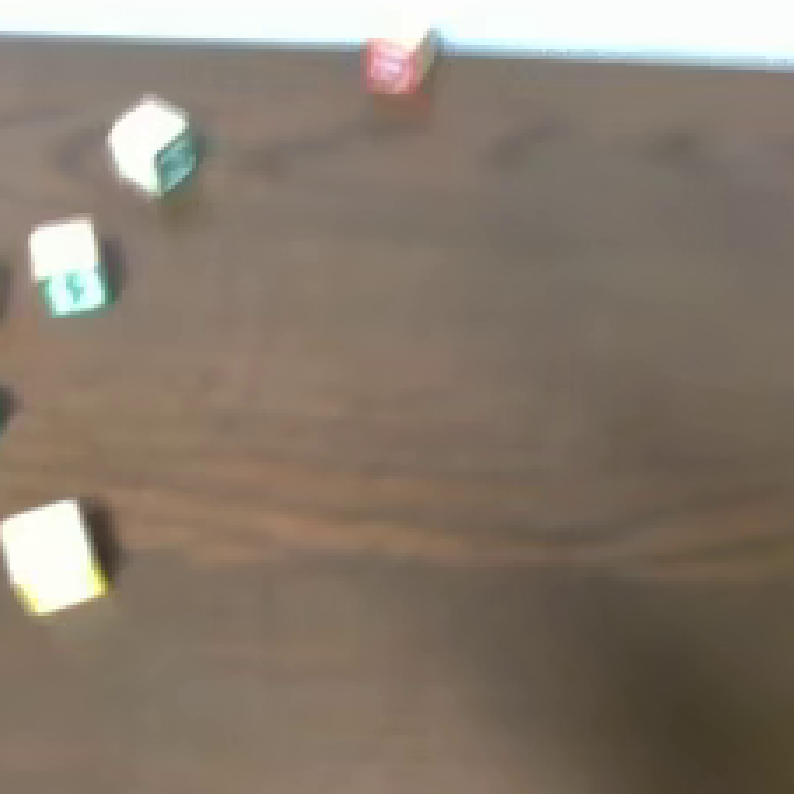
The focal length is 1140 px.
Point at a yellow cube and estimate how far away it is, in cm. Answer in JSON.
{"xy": [47, 536], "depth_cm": 46.4}
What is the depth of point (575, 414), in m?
0.531
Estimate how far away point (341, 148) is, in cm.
61.8
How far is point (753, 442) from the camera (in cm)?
52.3
